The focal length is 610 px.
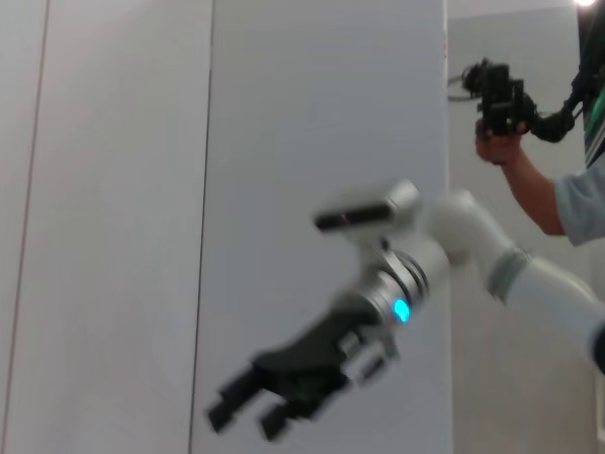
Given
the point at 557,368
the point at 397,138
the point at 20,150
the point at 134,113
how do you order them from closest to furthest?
the point at 20,150 < the point at 134,113 < the point at 397,138 < the point at 557,368

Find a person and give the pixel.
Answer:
(571, 191)

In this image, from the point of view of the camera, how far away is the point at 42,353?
63.5cm

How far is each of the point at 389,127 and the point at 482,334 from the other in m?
1.11

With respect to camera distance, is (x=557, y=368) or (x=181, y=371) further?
(x=557, y=368)

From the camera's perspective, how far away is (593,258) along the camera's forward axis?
6.012 feet

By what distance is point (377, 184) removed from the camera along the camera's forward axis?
948mm

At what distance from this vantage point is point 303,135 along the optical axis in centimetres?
98.9

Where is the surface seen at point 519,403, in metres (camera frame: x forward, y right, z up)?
(1.813, 0.634, -0.519)

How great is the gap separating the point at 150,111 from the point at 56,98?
19.5 centimetres

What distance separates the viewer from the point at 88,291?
707 mm

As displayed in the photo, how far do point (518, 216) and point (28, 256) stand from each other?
1599 mm

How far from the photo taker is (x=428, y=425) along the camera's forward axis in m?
0.86

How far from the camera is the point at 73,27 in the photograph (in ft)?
2.27

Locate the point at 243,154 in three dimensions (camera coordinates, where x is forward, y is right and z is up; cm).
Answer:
(100.3, -9.6, 11.9)

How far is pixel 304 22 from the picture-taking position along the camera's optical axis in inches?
40.45

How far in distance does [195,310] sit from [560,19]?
1612 mm

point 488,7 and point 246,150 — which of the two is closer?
point 246,150
